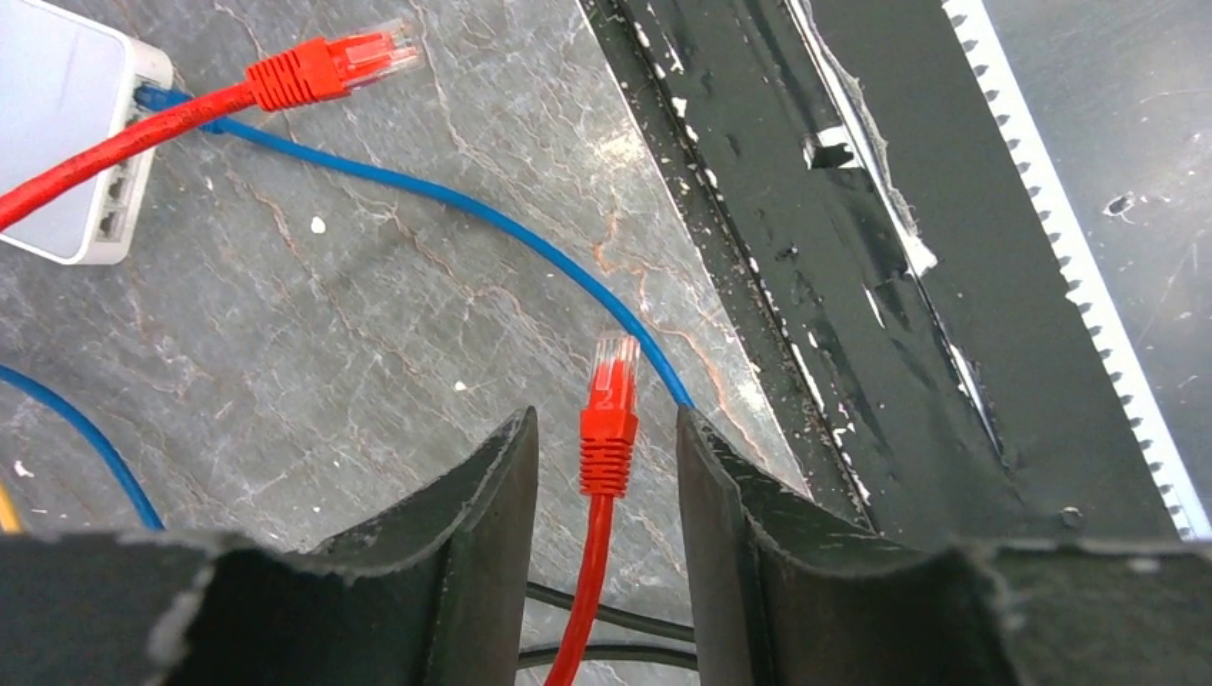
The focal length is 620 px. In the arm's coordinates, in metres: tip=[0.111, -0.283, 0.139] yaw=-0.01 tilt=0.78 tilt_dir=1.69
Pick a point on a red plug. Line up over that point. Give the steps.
Red plug: pixel (611, 408)
Spot straight below the gripper: (609, 419)
Offset right in the image ≈ 0.001 m
Offset up in the image ≈ 0.003 m
Image right, in the arm's axes = (cos(yaw), sin(yaw)) = (cos(-0.01), sin(-0.01)) = (1.000, -0.010)
Image up, in the arm's axes = (-sin(yaw), cos(yaw)) = (0.010, 1.000)
Move = offset right · image right + offset up · image up = 0.001 · (1.000, -0.010) + 0.003 · (0.010, 1.000) = (0.001, 0.003) m
Goal = tip + move = (0.111, -0.283) + (0.001, 0.003) = (0.112, -0.280) m
Distance to move = √(0.001² + 0.003²) = 0.003 m
Lined up before the move (within 0.02 m)? 0.003 < 0.02, so yes
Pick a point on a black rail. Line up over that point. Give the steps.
Black rail: pixel (801, 215)
Spot straight below the gripper: (609, 419)
Offset right in the image ≈ 0.066 m
Offset up in the image ≈ 0.061 m
Image right, in the arm's axes = (cos(yaw), sin(yaw)) = (cos(-0.01), sin(-0.01)) = (1.000, -0.010)
Image up, in the arm's axes = (-sin(yaw), cos(yaw)) = (0.010, 1.000)
Move = offset right · image right + offset up · image up = 0.066 · (1.000, -0.010) + 0.061 · (0.010, 1.000) = (0.067, 0.060) m
Goal = tip + move = (0.111, -0.283) + (0.067, 0.060) = (0.178, -0.223) m
Distance to move = √(0.067² + 0.060²) = 0.090 m
Lined up before the move (within 0.02 m)? 0.090 ≥ 0.02, so no
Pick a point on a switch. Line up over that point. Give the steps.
Switch: pixel (57, 129)
Spot straight below the gripper: (609, 419)
Offset right in the image ≈ -0.250 m
Offset up in the image ≈ 0.100 m
Image right, in the arm's axes = (cos(yaw), sin(yaw)) = (cos(-0.01), sin(-0.01)) = (1.000, -0.010)
Image up, in the arm's axes = (-sin(yaw), cos(yaw)) = (0.010, 1.000)
Move = offset right · image right + offset up · image up = -0.250 · (1.000, -0.010) + 0.100 · (0.010, 1.000) = (-0.249, 0.103) m
Goal = tip + move = (0.111, -0.283) + (-0.249, 0.103) = (-0.138, -0.180) m
Distance to move = √((-0.249)² + 0.103²) = 0.269 m
Lined up before the move (within 0.02 m)? 0.269 ≥ 0.02, so no
